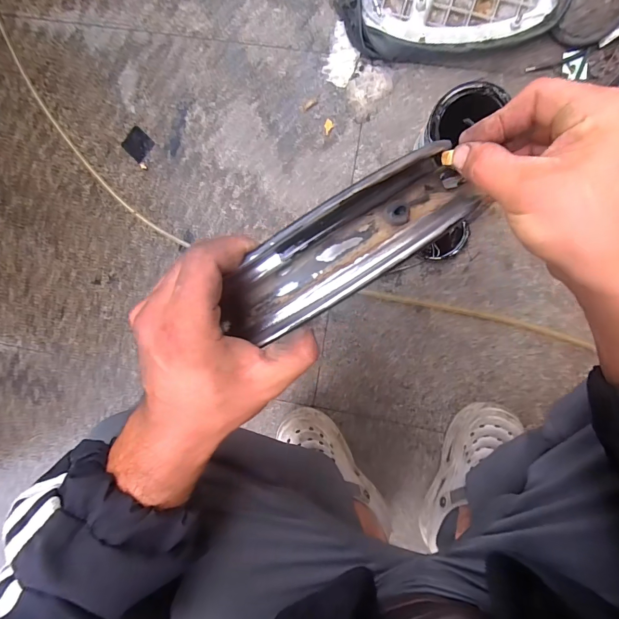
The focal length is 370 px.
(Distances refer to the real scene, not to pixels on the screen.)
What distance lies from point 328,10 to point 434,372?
621 millimetres

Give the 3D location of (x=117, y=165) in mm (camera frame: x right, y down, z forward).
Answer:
(-347, -260, 661)

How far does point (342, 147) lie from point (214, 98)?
23.5 centimetres

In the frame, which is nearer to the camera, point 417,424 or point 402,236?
point 402,236

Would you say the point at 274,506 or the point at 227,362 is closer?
the point at 227,362

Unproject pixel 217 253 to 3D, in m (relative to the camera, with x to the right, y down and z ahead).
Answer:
(-0.049, -0.030, 0.195)

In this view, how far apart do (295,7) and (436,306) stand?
53.4 centimetres

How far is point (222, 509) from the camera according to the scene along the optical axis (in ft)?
1.073

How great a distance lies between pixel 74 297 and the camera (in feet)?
2.315

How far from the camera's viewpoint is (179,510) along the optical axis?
244 millimetres

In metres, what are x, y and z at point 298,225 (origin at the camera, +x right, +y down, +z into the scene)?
(-0.006, -0.047, 0.204)

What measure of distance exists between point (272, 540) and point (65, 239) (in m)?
0.657

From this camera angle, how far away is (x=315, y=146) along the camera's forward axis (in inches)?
24.23

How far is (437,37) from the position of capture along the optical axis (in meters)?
0.546

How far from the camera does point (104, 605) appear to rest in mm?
214

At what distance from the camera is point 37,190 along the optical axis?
0.692m

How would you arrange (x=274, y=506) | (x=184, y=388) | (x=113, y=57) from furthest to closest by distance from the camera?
(x=113, y=57) → (x=274, y=506) → (x=184, y=388)

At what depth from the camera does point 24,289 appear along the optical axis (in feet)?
2.371

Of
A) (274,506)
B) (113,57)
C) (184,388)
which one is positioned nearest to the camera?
(184,388)

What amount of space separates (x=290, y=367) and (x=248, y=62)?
597 mm

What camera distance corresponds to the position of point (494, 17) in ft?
1.791

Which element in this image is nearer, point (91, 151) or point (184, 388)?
point (184, 388)

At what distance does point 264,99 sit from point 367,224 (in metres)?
0.505
